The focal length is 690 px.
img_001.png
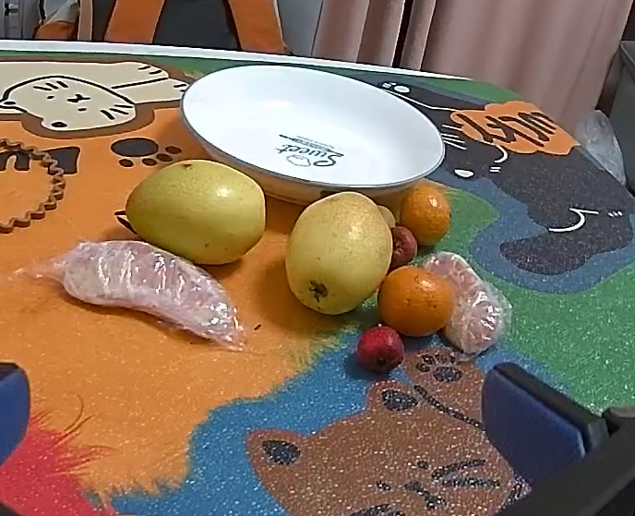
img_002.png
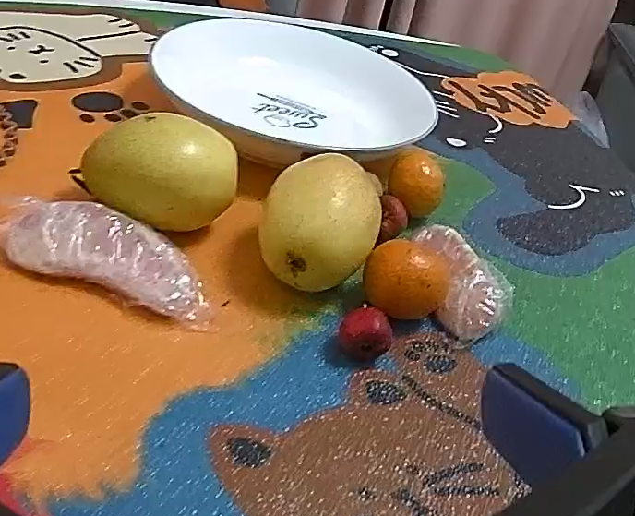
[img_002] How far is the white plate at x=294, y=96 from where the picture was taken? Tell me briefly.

I'd estimate 51.7 centimetres.

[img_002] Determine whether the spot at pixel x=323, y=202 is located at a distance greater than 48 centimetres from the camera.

no

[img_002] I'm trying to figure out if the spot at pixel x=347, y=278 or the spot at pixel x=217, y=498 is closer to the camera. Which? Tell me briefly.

Should be the spot at pixel x=217, y=498.

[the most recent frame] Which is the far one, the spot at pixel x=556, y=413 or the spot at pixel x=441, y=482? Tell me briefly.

The spot at pixel x=441, y=482 is further away.

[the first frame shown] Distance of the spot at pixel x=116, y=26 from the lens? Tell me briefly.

Roughly 86.2 centimetres from the viewpoint.

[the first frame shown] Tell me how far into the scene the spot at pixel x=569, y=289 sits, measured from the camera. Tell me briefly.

I'd say 47.0 centimetres.

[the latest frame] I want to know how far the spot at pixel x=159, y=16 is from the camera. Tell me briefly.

The camera is 61.2 centimetres from the spot at pixel x=159, y=16.

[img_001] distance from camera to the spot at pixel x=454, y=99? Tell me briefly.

Looks like 73.2 centimetres.

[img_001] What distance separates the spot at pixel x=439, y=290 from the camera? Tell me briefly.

Around 38.2 centimetres.

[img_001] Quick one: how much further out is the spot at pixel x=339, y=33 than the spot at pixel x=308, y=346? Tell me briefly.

Around 147.5 centimetres deeper.

